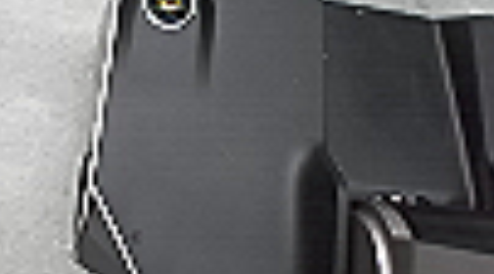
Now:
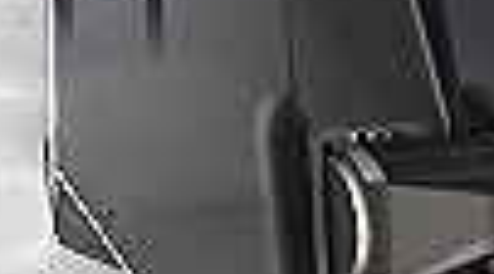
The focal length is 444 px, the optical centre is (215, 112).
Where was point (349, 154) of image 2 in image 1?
[378, 210]
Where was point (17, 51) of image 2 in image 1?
[62, 75]
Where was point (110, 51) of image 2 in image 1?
[159, 81]
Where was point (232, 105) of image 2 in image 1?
[265, 147]
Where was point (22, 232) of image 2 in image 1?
[34, 249]
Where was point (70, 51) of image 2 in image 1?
[123, 75]
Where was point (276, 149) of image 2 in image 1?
[303, 195]
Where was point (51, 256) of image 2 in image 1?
out of view
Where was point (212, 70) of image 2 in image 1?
[251, 112]
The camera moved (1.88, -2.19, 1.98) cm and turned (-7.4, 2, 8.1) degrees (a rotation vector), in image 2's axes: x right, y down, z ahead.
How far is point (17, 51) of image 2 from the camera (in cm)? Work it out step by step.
In image 1: (62, 75)
Lens distortion: small
Without the rotation = (62, 75) rotated by (7.4, -2, -8.1) degrees = (34, 40)
Disparity in x = 34 - 17 = 17 px
Pixels from centre = 34 - 215 = -181 px
Depth = (focal length * move right - pixels from centre * move ahead) / disparity = (444 * 1.88 - (-181) * 1.98) / 17 = (834.72 - (-358.38)) / 17 = 1193.1 / 17 = 70.2 cm
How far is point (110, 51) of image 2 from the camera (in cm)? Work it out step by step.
In image 1: (159, 81)
Lens distortion: small
Without the rotation = (159, 81) rotated by (7.4, -2, -8.1) degrees = (134, 32)
Disparity in x = 134 - 110 = 24 px
Pixels from centre = 134 - 215 = -81 px
Depth = (focal length * move right - pixels from centre * move ahead) / disparity = (444 * 1.88 - (-81) * 1.98) / 24 = (834.72 - (-160.38)) / 24 = 995.1 / 24 = 41.5 cm
